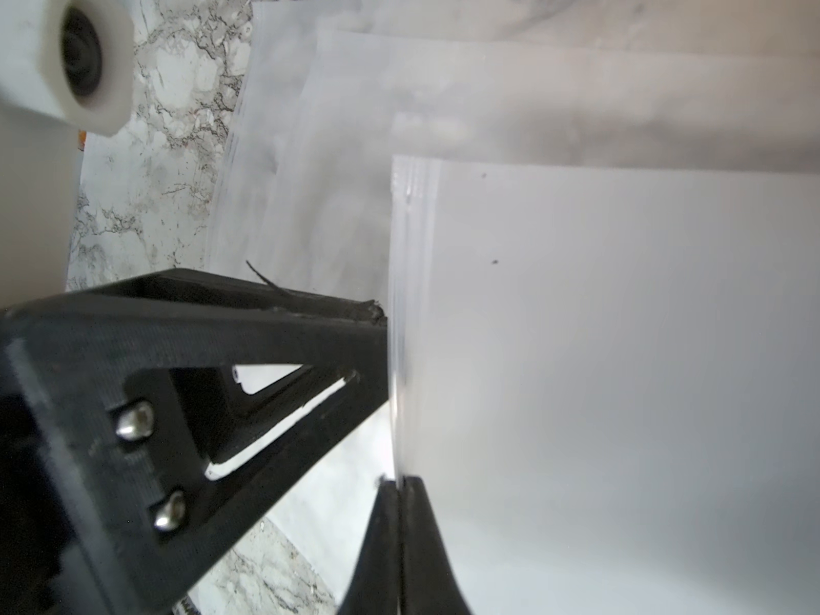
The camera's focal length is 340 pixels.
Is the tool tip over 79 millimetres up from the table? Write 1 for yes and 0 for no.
0.
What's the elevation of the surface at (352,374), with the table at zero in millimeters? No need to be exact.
About 57 millimetres.
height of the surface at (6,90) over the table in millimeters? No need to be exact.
About 123 millimetres.
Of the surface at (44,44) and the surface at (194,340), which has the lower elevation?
The surface at (194,340).
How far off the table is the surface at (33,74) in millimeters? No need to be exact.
About 121 millimetres.
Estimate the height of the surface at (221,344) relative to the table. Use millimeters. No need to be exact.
About 94 millimetres.
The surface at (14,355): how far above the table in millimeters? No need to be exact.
About 123 millimetres.
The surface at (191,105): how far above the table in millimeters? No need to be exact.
About 0 millimetres.
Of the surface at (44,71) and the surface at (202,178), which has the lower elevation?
The surface at (202,178).
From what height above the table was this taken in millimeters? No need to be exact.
About 136 millimetres.
